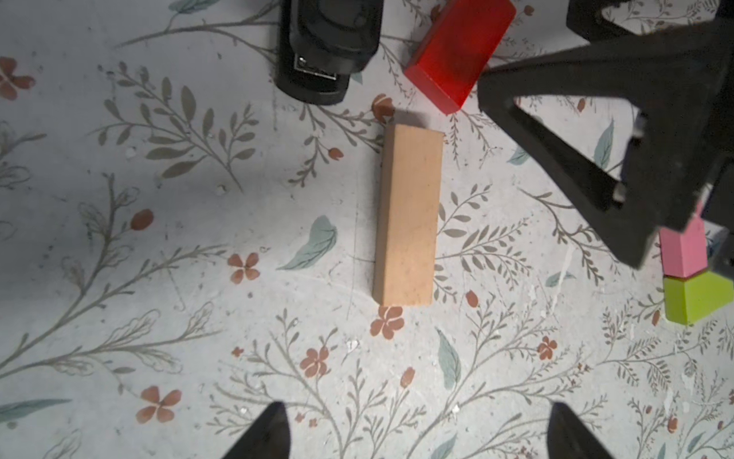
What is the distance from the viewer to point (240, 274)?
162mm

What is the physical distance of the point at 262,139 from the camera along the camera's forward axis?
0.16m

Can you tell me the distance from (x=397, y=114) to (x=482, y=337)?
11.6cm

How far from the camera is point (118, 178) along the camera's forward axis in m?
0.15

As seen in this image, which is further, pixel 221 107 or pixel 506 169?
pixel 506 169

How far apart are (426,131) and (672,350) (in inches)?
9.75

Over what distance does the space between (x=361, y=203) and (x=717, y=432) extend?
1.129 feet

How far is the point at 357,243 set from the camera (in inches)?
6.96

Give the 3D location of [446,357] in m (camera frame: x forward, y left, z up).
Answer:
(0.195, -0.041, -0.060)

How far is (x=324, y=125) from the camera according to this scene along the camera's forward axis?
16.8 centimetres

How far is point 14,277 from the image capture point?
14.1 cm

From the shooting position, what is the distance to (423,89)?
0.579 ft

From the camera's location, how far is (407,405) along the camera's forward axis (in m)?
0.19

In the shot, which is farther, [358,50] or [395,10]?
[395,10]

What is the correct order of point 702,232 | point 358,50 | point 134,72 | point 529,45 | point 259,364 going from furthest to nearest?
1. point 702,232
2. point 529,45
3. point 259,364
4. point 134,72
5. point 358,50

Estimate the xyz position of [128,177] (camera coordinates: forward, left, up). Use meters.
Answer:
(0.148, 0.083, 0.018)

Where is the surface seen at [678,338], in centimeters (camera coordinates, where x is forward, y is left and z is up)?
(26.0, -22.9, -7.5)

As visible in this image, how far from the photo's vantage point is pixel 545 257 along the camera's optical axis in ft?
0.70

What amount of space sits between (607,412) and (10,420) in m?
0.29

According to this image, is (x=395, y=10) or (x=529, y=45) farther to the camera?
(x=529, y=45)

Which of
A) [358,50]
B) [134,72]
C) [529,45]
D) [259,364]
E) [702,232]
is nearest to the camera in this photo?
[358,50]

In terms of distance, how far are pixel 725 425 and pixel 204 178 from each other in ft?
1.35

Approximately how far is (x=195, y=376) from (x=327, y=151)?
97mm
